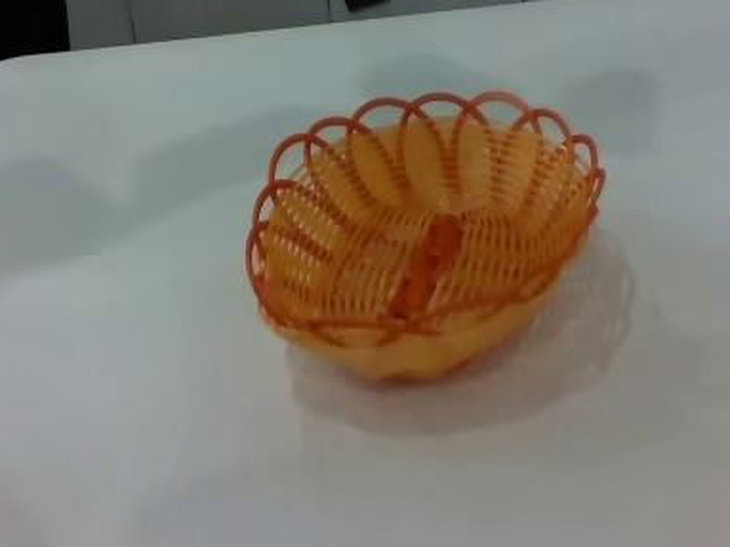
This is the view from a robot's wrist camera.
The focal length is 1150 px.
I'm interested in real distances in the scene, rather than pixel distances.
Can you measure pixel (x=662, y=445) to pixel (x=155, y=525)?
187 millimetres.
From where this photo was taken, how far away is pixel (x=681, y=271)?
524 millimetres.
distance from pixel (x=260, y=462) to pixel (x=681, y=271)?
213 millimetres.
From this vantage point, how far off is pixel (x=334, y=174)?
549 millimetres.
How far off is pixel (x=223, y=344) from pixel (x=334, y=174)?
102 millimetres.
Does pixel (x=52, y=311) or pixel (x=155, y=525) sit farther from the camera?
Pixel (x=52, y=311).
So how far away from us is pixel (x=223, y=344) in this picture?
502 millimetres.
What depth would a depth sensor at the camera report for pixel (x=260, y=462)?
440 millimetres.
